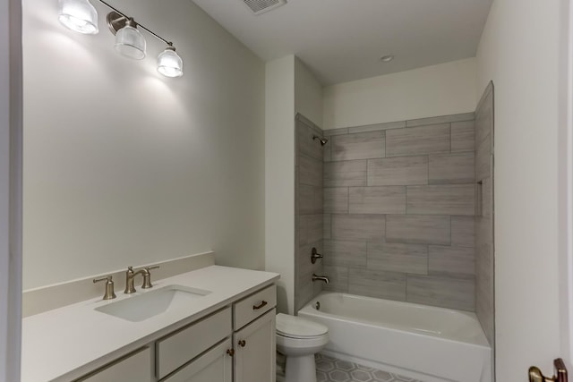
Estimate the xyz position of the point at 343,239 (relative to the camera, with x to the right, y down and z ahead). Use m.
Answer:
(0.61, 0.52, 3.06)

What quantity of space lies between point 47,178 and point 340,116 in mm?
2625

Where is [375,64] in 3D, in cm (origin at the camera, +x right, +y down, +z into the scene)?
(85, -121, 272)

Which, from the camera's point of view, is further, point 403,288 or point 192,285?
point 403,288

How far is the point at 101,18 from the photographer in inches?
52.9

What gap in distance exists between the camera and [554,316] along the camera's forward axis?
85cm

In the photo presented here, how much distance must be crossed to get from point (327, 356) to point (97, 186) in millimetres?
2188

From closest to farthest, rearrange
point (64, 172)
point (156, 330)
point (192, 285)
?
point (156, 330) → point (64, 172) → point (192, 285)

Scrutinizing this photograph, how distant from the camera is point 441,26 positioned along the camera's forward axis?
2.12 m

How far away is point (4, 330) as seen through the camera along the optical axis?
36 centimetres

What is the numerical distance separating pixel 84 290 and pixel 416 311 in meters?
2.66

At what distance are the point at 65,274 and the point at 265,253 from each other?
1.62m

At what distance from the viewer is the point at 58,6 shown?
1.15 meters

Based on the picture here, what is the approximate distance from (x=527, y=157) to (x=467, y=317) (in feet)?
6.11

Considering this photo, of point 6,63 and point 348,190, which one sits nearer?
point 6,63

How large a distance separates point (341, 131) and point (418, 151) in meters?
0.81

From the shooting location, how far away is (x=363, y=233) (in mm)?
2977

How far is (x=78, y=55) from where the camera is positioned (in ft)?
4.13

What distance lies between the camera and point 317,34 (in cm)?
223

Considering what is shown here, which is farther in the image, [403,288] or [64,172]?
[403,288]

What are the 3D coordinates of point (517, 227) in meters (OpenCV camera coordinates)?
(1.04, 0.17, 1.28)

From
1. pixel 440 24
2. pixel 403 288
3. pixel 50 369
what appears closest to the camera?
pixel 50 369

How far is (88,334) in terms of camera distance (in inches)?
36.8
